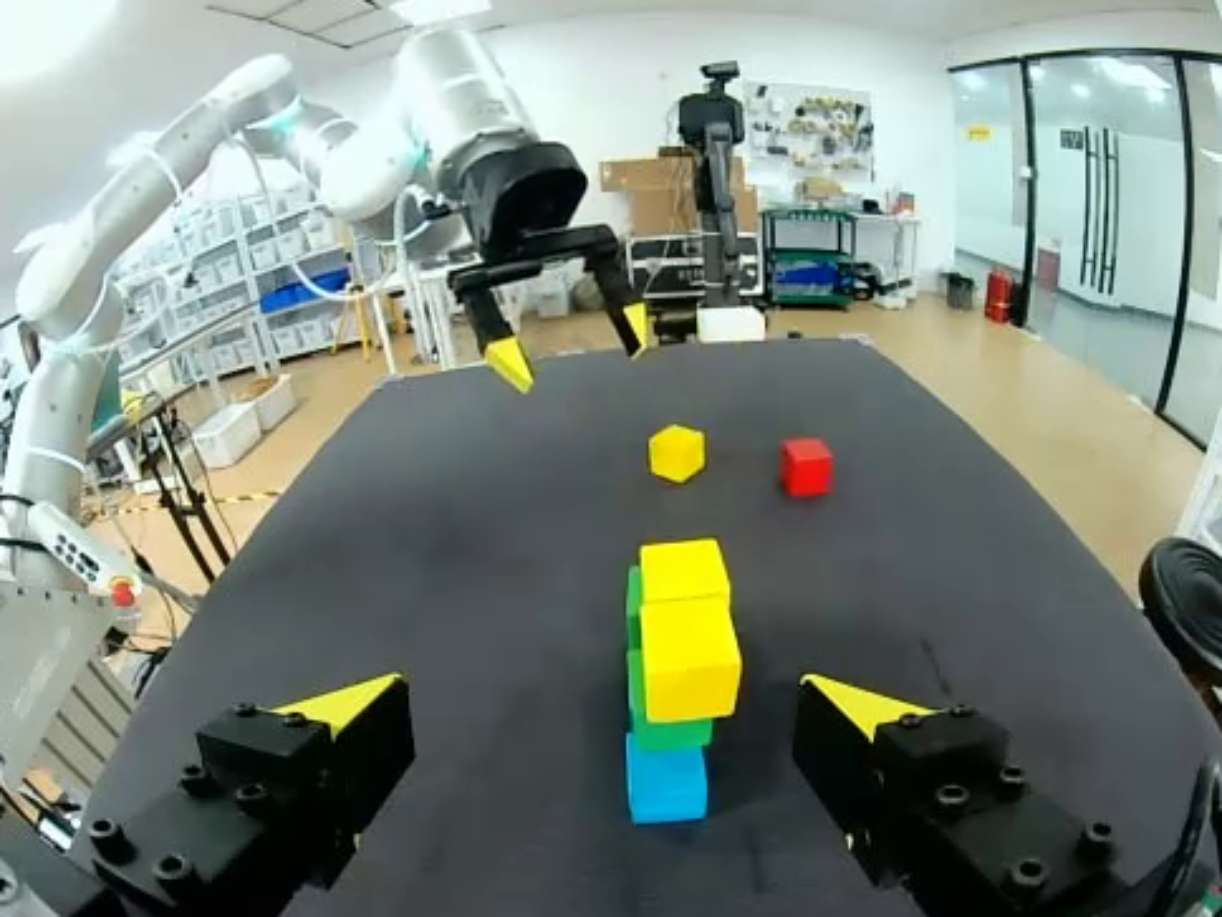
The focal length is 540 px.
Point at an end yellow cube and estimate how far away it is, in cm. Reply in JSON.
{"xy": [675, 567], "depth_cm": 19.4}
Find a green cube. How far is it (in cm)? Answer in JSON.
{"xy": [652, 736], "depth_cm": 18.6}
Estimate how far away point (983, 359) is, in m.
2.643
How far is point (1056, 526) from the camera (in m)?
0.309
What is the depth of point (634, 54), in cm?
302.1
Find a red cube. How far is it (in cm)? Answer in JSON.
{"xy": [804, 458], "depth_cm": 36.8}
